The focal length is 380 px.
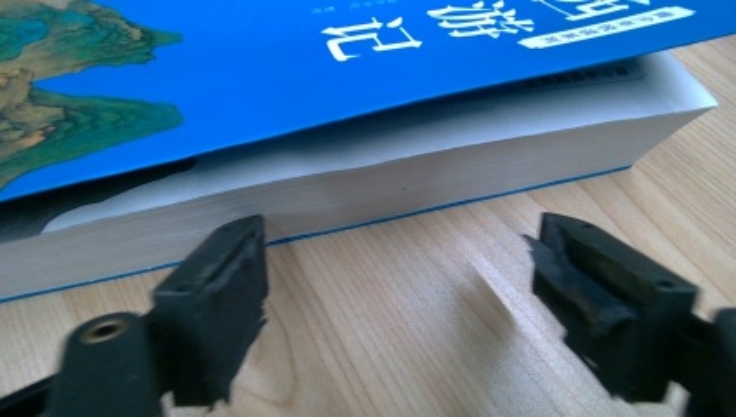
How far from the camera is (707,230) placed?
0.423 feet

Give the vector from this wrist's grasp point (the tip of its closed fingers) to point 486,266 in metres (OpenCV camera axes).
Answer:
(0.028, 0.012, 0.005)

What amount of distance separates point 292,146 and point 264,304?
0.164 feet

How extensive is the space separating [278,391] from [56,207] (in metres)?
0.07

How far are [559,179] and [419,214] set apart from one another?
5.2cm

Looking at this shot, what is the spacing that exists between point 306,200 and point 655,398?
8.4 cm

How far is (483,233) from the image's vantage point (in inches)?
4.80

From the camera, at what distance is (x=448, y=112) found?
10.2cm

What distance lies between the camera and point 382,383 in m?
0.10

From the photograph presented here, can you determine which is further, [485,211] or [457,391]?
[485,211]

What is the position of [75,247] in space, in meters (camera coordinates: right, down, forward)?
(-0.072, 0.010, 0.092)

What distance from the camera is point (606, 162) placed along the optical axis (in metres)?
0.13

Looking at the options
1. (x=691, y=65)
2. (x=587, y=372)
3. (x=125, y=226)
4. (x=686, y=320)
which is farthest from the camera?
(x=691, y=65)

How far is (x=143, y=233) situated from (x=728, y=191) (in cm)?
19.0

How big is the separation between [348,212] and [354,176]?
0.02m

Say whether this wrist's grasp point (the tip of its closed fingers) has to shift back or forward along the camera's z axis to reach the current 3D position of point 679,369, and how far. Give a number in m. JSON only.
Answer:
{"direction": "back", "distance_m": 0.050}

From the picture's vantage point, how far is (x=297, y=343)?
10.3 centimetres

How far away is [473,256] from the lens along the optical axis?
0.12m

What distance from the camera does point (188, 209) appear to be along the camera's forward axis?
0.08 m

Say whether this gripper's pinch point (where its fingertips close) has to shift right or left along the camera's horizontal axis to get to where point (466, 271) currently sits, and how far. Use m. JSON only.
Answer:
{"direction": "right", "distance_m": 0.021}

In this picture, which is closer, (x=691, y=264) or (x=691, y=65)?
(x=691, y=264)

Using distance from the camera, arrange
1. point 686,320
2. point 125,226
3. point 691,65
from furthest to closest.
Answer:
1. point 691,65
2. point 125,226
3. point 686,320

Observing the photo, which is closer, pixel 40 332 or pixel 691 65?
pixel 40 332

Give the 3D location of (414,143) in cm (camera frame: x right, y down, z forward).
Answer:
(1.2, -1.7, 10.0)

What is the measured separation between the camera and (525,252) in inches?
4.74

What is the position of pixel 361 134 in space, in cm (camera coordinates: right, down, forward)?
(-0.1, -1.7, 8.7)

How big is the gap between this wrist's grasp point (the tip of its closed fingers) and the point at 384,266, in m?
0.01
